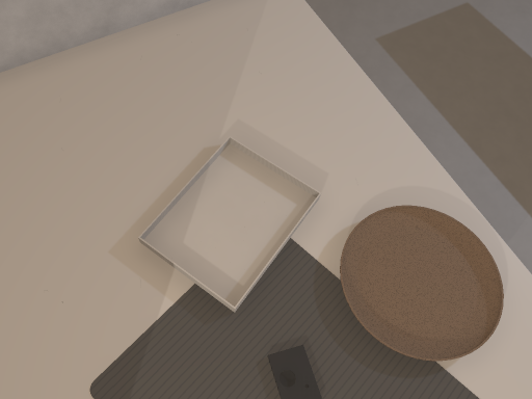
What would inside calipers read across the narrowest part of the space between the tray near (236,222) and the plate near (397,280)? About 73 mm.
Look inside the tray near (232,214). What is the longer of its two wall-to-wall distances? About 232 mm.
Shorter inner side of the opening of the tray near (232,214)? About 180 mm.
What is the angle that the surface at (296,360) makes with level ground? About 0°.
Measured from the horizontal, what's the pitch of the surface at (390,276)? About 0°.
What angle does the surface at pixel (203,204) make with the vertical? About 90°.
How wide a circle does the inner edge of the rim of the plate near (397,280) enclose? About 234 mm.
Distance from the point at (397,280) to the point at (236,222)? About 261 mm.
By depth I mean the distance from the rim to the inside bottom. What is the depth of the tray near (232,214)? About 18 mm.
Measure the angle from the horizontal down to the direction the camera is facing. About 62°.
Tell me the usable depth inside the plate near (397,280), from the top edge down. About 16 mm.
